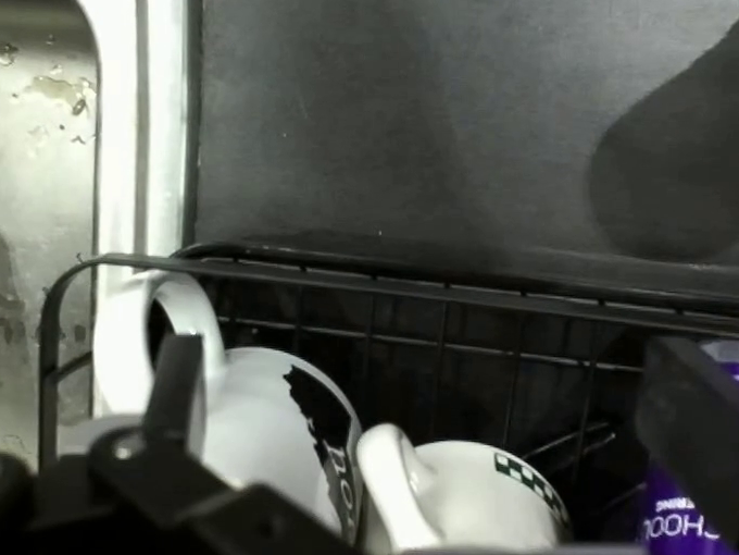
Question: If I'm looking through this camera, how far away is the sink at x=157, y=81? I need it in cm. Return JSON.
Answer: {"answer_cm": 33.3}

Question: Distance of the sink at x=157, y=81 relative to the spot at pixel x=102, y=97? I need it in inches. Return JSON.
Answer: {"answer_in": 1.1}

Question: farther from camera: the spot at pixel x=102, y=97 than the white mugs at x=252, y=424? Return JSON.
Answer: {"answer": true}

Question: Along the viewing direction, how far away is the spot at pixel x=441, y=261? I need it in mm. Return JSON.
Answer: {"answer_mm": 345}

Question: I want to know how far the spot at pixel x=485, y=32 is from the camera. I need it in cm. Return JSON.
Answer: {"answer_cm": 32.4}

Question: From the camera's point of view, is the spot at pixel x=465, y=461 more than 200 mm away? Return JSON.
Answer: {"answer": true}

